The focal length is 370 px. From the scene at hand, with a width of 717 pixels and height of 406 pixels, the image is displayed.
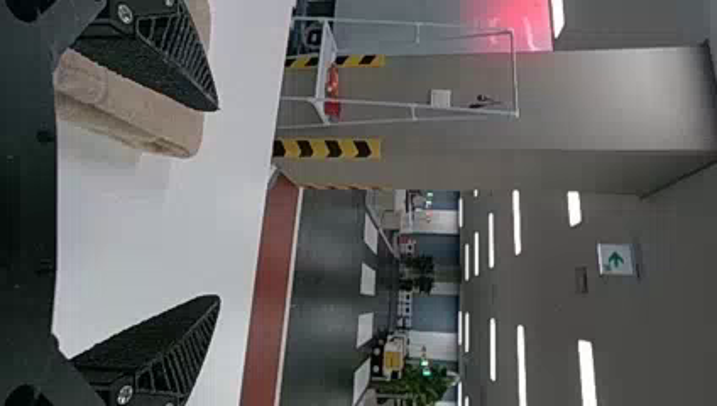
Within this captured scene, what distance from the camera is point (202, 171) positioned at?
0.46 m

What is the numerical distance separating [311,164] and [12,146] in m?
2.55

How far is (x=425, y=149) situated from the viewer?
2276mm

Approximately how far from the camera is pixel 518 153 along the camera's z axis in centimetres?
220.6

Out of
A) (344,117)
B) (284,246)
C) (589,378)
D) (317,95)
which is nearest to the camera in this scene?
(317,95)

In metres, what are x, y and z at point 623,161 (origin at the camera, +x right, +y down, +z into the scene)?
(1.572, -0.242, 2.207)

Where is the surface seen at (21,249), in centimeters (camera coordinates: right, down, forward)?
(-8.7, 1.2, 9.3)

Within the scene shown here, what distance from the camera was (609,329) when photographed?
10.513ft

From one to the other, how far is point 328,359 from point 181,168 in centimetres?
443.4

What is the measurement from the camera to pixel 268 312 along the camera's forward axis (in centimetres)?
266.7

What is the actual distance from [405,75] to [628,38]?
7.000 ft

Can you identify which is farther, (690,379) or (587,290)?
(587,290)

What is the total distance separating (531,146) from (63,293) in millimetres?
2273

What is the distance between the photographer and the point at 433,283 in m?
12.57

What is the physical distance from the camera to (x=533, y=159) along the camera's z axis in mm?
2298

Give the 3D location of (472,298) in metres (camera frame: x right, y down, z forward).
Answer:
(3.292, 2.941, 11.092)

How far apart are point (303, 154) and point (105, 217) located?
2.14m

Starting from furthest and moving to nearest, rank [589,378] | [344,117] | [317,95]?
[589,378] > [344,117] > [317,95]

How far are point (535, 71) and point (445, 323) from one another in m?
10.90

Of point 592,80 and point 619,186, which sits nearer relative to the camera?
point 592,80

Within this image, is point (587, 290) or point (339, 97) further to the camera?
point (587, 290)

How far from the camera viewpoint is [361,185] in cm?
300.2

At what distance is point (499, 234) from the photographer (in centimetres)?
778.3
